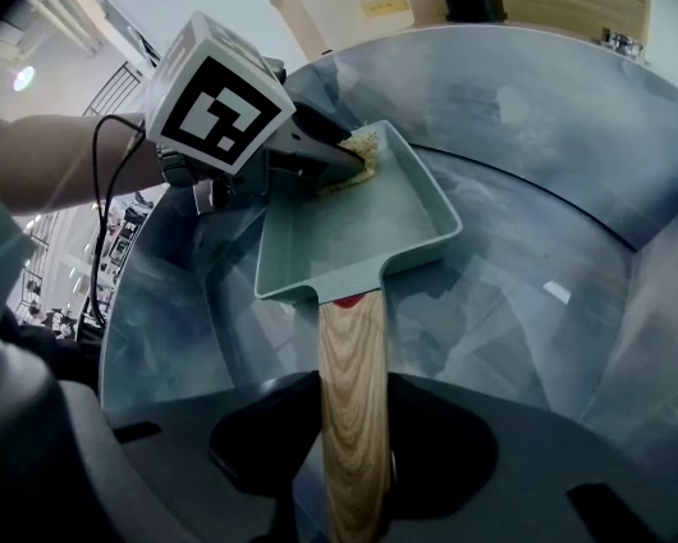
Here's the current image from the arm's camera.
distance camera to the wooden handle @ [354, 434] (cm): 8
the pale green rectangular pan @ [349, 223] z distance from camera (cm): 20
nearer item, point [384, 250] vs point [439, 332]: point [439, 332]
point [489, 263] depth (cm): 12
